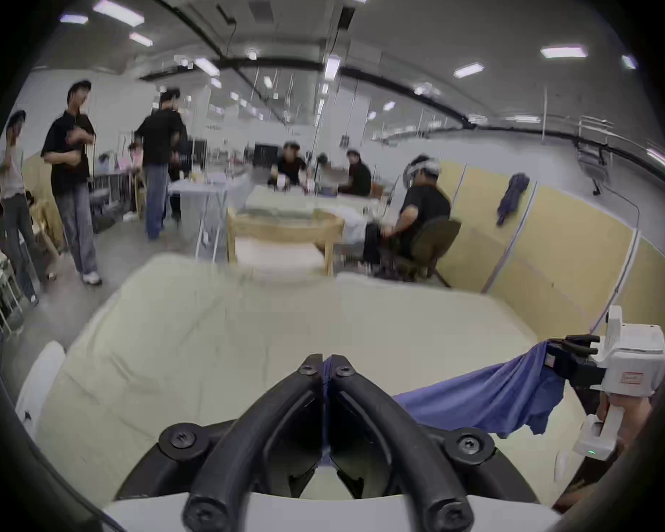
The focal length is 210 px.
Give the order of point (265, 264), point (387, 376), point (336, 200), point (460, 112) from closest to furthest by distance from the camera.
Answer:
1. point (387, 376)
2. point (265, 264)
3. point (336, 200)
4. point (460, 112)

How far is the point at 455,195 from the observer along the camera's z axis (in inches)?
81.29

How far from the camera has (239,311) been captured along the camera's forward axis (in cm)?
59.3

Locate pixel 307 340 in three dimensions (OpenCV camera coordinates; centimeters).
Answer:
(-7.0, 21.2, 56.2)

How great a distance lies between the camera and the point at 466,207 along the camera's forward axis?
6.184ft

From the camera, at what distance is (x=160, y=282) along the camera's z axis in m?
0.590

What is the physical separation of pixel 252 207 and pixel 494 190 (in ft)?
7.344

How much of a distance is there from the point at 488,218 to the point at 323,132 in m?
5.551

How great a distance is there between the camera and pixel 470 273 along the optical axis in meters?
1.741

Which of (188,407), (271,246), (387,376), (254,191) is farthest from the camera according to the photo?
(254,191)

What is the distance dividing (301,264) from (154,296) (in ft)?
2.193

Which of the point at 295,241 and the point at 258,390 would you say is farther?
the point at 295,241

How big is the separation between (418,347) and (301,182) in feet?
8.625

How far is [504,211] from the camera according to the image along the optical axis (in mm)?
1345

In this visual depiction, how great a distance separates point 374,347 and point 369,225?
1373mm

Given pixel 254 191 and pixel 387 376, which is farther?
pixel 254 191

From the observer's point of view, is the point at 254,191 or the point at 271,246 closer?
the point at 271,246

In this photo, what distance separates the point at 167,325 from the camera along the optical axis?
1.502 ft

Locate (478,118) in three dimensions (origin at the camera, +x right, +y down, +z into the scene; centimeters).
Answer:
(512.9, -517.3, 474.6)

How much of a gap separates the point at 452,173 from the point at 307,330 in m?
2.574

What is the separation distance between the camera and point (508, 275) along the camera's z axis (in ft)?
4.268

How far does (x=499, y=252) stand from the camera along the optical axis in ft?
4.679

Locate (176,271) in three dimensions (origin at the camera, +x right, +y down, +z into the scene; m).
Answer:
(-0.623, 0.020, 0.672)
